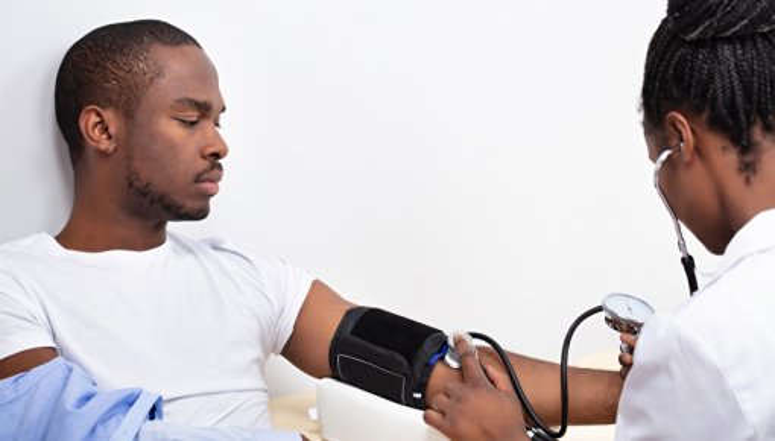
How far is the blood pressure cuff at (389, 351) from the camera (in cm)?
150.4
